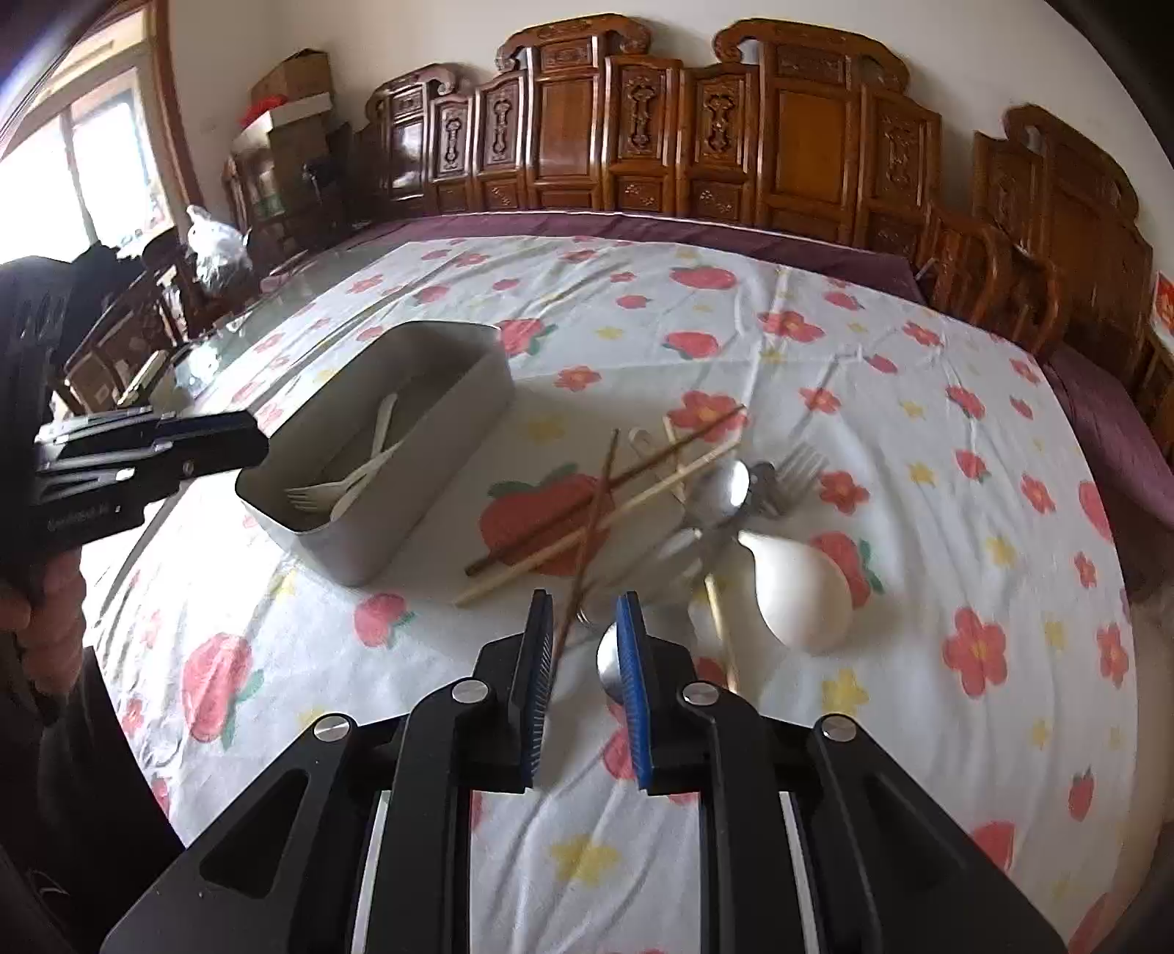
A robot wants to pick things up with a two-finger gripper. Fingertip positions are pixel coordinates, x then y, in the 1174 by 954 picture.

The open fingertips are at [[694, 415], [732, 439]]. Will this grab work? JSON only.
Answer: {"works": false, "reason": "misses"}

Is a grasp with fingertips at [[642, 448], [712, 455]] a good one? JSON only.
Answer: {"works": false, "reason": "slips"}

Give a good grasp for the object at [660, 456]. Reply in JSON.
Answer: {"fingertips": [[649, 449], [677, 474]]}

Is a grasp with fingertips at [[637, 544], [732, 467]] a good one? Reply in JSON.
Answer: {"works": false, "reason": "slips"}

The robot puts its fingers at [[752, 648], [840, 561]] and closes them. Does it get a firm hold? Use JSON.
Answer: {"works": true}

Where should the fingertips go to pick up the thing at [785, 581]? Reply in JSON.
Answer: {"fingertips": [[731, 582], [854, 572]]}

